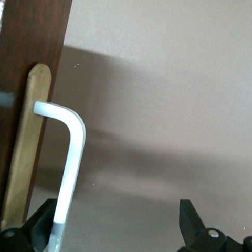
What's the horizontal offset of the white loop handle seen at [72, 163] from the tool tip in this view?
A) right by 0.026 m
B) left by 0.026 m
B) left by 0.026 m

